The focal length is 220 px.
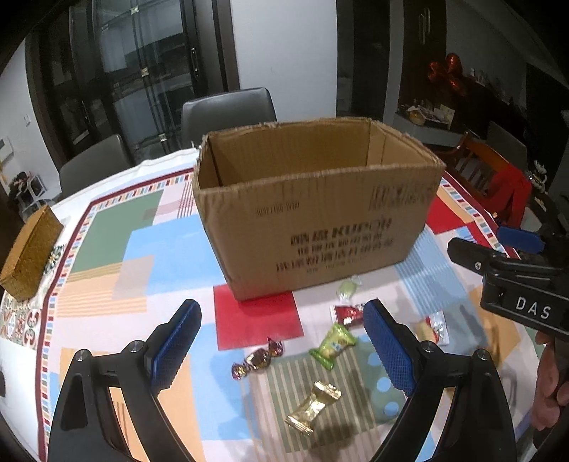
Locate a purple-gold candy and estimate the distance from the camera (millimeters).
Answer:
[257,359], 191 millimeters

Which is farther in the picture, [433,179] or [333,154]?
[333,154]

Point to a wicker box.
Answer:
(30, 256)

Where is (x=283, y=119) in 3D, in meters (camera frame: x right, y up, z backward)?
(0.008, 0.762, -1.216)

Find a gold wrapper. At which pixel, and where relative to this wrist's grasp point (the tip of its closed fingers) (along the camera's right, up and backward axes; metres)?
[313, 403], offset (0.030, -0.121, -0.036)

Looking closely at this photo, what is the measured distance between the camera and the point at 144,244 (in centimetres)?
32.6

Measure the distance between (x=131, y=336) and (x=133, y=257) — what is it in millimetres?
142

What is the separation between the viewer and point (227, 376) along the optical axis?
0.634ft

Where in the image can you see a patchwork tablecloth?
(117, 227)

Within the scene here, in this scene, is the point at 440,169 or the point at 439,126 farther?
the point at 439,126

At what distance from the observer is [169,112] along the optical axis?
112.1 cm

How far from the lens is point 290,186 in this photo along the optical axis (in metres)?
0.15

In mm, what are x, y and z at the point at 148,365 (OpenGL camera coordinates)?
(-49, -46, -60)

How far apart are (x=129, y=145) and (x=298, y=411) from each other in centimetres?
176.0

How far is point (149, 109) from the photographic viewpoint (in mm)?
1056

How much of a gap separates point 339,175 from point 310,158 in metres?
0.15

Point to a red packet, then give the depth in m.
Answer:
(346, 314), 0.218 m

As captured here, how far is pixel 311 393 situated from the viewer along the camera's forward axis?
0.573 feet

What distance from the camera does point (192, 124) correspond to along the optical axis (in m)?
0.72

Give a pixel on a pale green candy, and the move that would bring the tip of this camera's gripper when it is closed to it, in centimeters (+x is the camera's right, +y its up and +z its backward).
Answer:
[346,288], offset (7.7, -2.0, -11.5)

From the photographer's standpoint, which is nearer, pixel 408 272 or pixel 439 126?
pixel 408 272

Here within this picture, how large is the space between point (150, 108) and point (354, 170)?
153.0cm

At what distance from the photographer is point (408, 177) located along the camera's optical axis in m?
0.16
